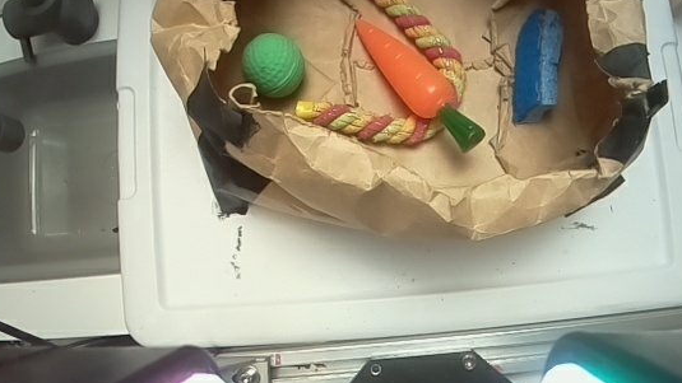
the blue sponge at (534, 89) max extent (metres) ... 0.077
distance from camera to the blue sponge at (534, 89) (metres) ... 0.271
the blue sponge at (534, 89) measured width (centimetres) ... 2.8
